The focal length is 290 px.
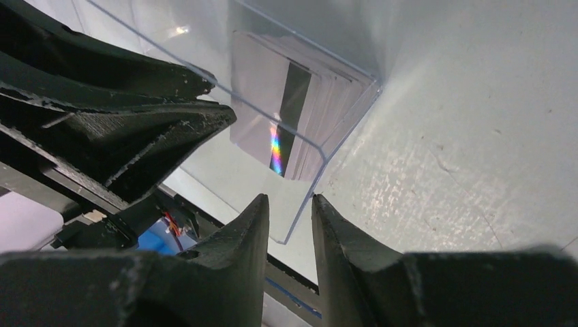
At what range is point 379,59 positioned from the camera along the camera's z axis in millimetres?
140

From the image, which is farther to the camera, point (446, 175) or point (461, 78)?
point (446, 175)

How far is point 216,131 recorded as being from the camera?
179 mm

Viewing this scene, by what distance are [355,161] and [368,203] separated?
0.036 meters

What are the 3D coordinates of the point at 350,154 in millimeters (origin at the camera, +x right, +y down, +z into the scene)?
(38, -6, 190)

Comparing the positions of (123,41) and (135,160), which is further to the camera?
(123,41)

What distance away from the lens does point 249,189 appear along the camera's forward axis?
299 mm

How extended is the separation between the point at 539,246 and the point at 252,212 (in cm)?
15.2

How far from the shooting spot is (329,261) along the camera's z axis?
84 mm

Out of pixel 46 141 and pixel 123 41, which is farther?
pixel 123 41

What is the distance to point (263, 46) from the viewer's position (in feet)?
0.567

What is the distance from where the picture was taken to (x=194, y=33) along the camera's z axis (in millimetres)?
203

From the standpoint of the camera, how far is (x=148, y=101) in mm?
145

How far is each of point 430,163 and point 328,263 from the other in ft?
0.336

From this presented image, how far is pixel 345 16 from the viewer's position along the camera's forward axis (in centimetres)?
13.7

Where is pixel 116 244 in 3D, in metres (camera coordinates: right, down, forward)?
(-0.254, 0.116, 0.423)

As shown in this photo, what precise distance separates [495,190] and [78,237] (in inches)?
18.68
